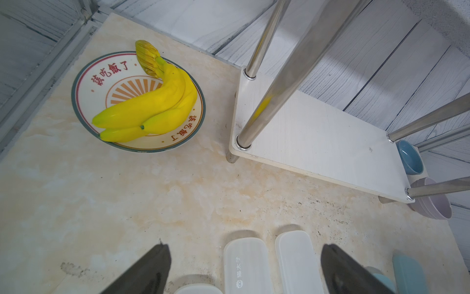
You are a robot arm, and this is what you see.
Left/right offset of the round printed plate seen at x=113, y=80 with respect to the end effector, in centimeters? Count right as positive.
-22.2
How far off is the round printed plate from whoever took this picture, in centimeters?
28.7
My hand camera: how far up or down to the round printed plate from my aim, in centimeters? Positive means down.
-6.9
